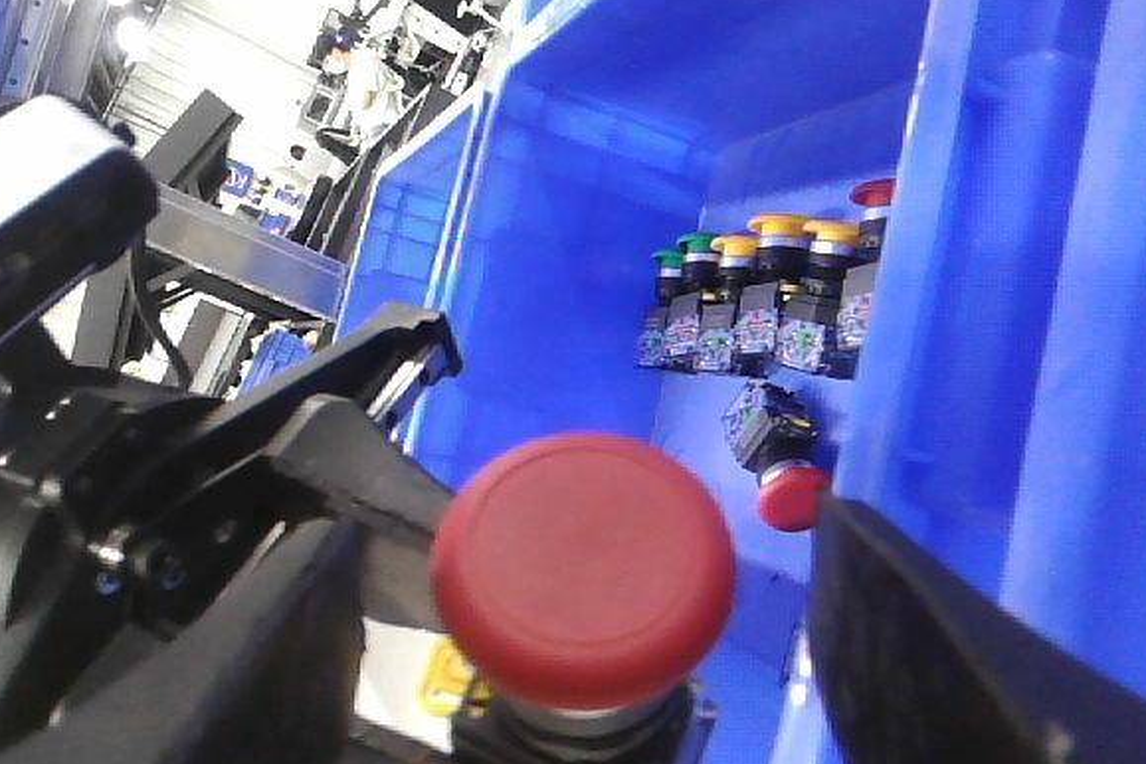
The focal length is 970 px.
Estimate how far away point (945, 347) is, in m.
0.202
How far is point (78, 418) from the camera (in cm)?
18.0
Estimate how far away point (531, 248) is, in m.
0.605
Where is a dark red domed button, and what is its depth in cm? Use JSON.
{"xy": [580, 565], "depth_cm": 11.9}
